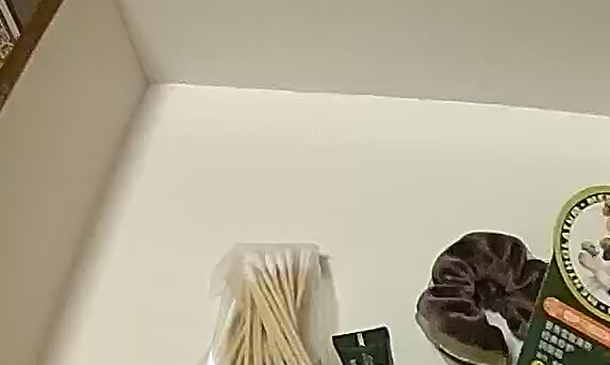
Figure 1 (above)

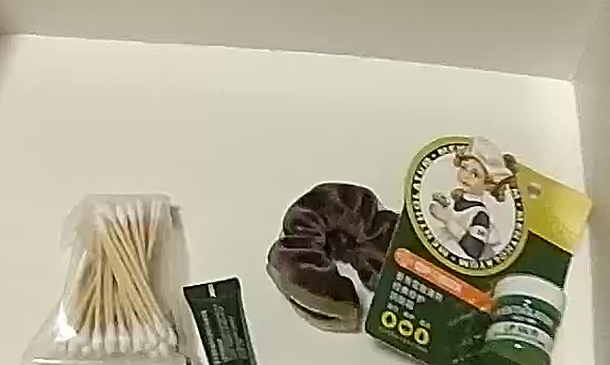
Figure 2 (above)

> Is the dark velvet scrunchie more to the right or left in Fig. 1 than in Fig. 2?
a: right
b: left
a
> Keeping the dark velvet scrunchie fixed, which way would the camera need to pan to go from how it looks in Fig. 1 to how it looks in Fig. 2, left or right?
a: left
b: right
b
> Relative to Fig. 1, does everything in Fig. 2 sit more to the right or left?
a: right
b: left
b
